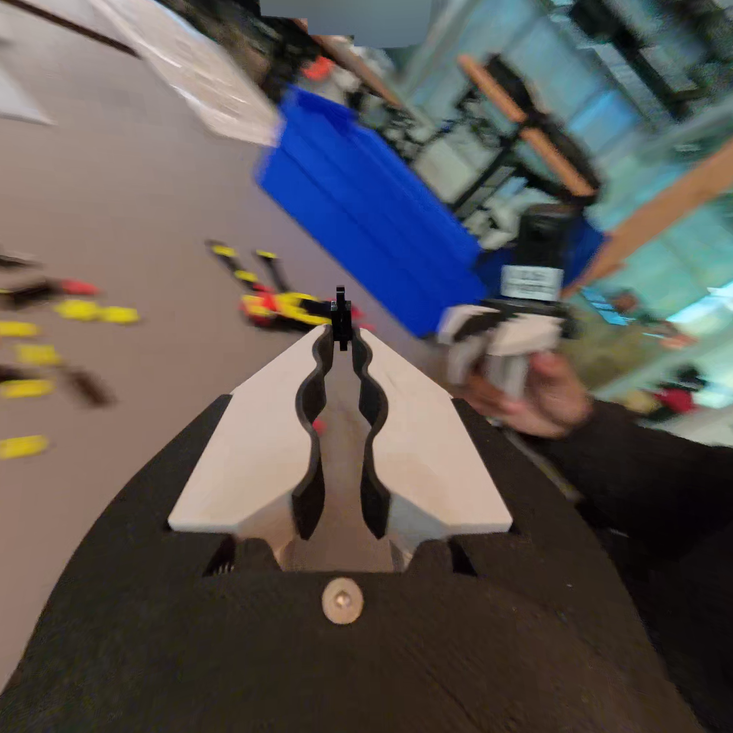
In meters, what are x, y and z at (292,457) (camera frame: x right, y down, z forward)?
(-0.017, 0.020, 0.077)

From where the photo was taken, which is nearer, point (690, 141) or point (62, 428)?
point (62, 428)

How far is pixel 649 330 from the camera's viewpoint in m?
4.171

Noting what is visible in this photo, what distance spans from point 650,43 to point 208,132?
563.1 cm

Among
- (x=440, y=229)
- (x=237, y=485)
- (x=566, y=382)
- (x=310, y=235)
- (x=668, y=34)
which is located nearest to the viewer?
(x=237, y=485)

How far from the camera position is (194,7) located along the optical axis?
2.299m

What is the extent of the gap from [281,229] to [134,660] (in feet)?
1.257

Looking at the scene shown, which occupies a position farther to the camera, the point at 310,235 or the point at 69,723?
the point at 310,235

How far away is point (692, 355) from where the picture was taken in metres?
3.270

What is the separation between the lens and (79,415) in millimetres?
149

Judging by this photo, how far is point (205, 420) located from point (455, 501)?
0.061 m

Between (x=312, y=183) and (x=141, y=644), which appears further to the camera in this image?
(x=312, y=183)

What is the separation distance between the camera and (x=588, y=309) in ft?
16.034

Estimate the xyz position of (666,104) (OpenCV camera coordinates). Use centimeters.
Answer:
(360.3, -318.0, 440.4)

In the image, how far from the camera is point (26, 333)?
15.0 centimetres

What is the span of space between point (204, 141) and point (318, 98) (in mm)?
137

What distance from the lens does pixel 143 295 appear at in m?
0.205

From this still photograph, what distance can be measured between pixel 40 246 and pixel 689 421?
3446 millimetres

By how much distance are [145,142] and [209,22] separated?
13.196ft

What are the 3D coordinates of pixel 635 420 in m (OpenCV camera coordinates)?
(0.296, 0.059, 0.406)

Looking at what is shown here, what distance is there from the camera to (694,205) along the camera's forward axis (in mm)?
2187

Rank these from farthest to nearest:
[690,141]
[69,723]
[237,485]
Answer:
1. [690,141]
2. [237,485]
3. [69,723]

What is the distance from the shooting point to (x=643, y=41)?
4177 mm
